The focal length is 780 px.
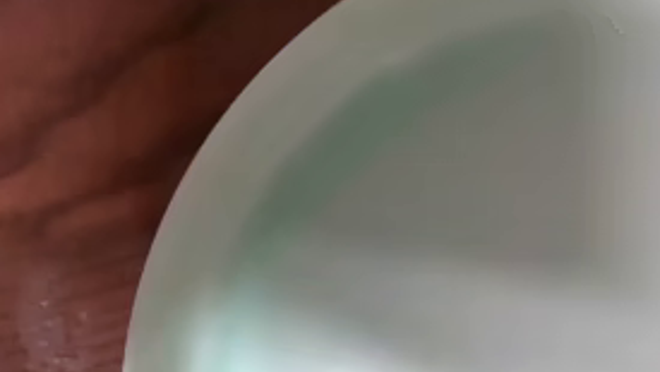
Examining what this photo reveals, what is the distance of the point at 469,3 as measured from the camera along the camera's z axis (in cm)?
15.4

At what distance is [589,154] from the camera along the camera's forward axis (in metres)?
0.165

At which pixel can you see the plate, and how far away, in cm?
(601,267), 16.5 cm

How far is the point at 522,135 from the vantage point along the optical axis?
6.45 inches

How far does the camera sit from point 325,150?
0.158m

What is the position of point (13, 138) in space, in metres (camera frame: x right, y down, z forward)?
(-0.071, -0.011, 0.169)

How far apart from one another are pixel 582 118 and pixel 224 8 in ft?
0.257

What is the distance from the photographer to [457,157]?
163mm

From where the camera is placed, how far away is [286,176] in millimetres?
156

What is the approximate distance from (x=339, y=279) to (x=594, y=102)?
0.062 metres

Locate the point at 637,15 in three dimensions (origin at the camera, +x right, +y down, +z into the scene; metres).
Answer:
(0.058, -0.032, 0.161)

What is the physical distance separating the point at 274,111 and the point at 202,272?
1.32 inches

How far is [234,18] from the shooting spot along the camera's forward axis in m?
0.173

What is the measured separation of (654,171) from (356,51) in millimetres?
66

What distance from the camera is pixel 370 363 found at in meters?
0.161
